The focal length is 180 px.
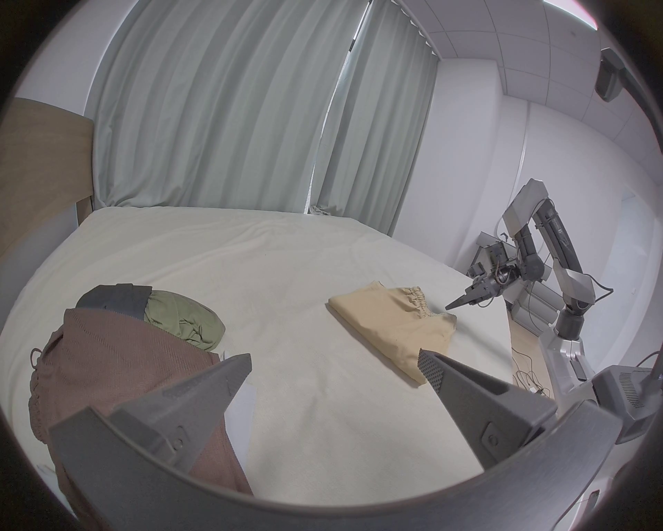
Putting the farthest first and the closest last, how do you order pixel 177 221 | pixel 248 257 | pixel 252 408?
1. pixel 177 221
2. pixel 248 257
3. pixel 252 408

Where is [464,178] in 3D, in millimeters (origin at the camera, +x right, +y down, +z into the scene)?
(1563, -1019, 1664)

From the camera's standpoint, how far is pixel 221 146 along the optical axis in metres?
0.813

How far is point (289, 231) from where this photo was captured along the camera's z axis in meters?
0.843

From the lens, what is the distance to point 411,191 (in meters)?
2.036

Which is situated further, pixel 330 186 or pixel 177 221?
pixel 330 186

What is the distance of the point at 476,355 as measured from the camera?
0.345 m

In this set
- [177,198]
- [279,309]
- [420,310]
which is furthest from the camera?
[177,198]

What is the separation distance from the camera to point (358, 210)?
184.5 centimetres

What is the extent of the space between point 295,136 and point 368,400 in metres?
1.388

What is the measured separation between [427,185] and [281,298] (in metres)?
2.251

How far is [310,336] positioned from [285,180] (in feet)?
3.877

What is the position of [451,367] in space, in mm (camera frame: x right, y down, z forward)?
(55, 46, 65)

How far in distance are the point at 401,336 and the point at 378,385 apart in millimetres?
99

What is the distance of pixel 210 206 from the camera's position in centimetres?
94.6

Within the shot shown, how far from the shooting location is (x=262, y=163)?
1.020 m

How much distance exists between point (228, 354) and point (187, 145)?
3.550 ft

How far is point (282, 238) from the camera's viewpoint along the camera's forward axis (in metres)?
0.727

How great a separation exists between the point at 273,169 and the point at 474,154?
2204 mm

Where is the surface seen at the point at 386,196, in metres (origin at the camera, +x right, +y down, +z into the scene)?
(0.605, -0.771, 1.857)

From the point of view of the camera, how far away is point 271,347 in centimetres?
26.5

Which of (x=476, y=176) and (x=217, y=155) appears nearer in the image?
(x=217, y=155)
